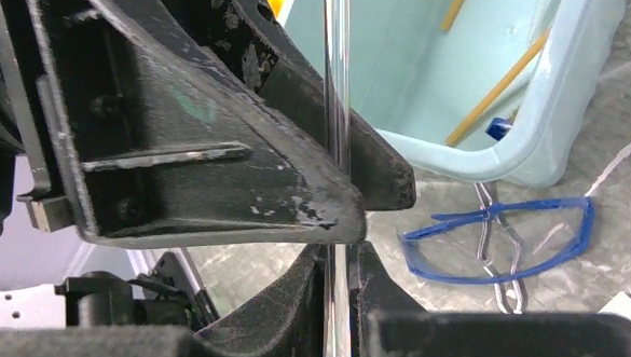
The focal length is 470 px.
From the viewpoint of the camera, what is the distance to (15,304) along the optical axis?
0.421m

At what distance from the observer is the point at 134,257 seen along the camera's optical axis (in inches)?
26.62

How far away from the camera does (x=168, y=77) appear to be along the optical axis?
0.128 meters

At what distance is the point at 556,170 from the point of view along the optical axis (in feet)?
0.981

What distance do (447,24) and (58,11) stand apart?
36.1 centimetres

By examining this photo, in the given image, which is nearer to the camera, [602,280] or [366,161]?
[366,161]

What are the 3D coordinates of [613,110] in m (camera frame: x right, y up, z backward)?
(0.212, 0.049, -0.314)

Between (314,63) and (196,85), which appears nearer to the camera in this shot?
(196,85)

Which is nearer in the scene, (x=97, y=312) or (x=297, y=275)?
(x=297, y=275)

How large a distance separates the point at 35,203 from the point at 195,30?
6.8 centimetres

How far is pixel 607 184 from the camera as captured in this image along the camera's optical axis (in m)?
0.304

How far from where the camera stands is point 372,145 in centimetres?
13.0

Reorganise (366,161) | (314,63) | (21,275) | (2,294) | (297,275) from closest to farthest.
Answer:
(297,275)
(366,161)
(314,63)
(2,294)
(21,275)

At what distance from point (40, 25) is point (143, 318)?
1.471 ft

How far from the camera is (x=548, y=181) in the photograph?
31.1 cm

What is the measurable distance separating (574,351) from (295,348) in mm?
39

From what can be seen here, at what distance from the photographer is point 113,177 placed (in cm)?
13.8

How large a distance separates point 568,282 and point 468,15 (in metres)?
0.245

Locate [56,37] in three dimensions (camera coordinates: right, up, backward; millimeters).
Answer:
(-65, 36, -126)

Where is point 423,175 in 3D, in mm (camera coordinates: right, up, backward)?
(95, 3, -404)

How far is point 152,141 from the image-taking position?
13.6cm

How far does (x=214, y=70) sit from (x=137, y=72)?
2.7 centimetres

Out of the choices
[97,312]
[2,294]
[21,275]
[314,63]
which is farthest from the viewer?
[21,275]
